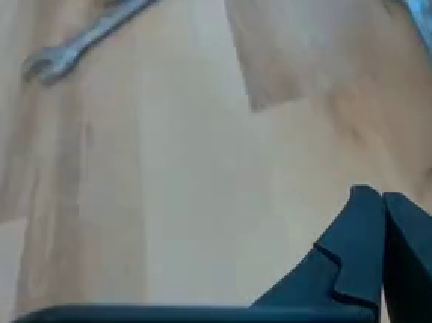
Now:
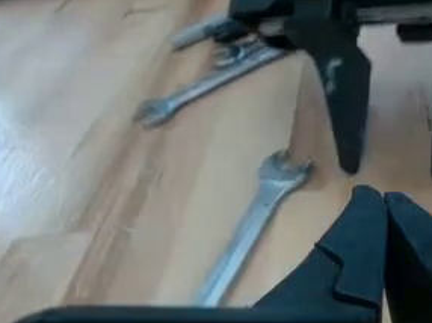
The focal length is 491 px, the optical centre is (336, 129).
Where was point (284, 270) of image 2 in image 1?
[293, 190]
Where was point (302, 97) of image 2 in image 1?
[232, 12]
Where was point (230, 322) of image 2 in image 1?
on the gripper
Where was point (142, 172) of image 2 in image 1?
[63, 134]
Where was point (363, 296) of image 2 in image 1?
on the gripper
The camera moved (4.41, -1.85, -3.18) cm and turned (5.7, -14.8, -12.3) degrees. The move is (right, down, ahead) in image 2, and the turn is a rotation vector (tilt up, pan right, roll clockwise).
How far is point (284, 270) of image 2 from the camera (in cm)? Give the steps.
Same point in image 1: (293, 190)
Lens distortion: small
Without the rotation = (293, 190) rotated by (-5.7, 14.8, 12.3) degrees = (402, 244)
Disparity in x = 402 - 284 = 118 px
Pixels from centre = 402 - 336 = 66 px
Depth = (focal length · move right - pixels from centre · move ahead) / disparity = (491 · 4.41 - 66 · (-3.18)) / 118 = (2165.31 - (-209.88)) / 118 = 2375.19 / 118 = 20.1 cm
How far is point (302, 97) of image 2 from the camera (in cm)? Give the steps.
Same point in image 1: (232, 12)
Lens distortion: small
Without the rotation = (232, 12) rotated by (-5.7, 14.8, 12.3) degrees = (381, 58)
Disparity in x = 381 - 302 = 79 px
Pixels from centre = 381 - 336 = 45 px
Depth = (focal length · move right - pixels from centre · move ahead) / disparity = (491 · 4.41 - 45 · (-3.18)) / 79 = (2165.31 - (-143.1)) / 79 = 2308.41 / 79 = 29.2 cm
